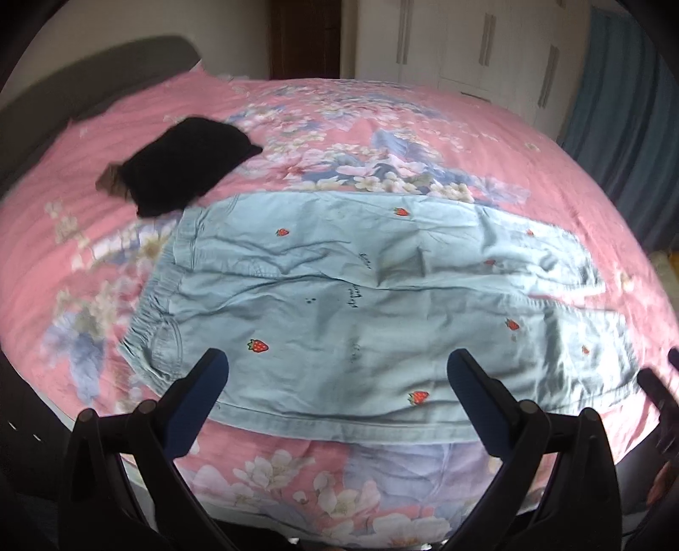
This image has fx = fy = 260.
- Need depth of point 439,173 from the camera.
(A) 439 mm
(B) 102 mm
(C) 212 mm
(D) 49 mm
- A
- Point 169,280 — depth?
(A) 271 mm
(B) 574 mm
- A
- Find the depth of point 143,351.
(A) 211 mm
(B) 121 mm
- A
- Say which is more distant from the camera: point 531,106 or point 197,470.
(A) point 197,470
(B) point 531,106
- B
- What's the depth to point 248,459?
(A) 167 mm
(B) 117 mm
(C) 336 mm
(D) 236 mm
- A
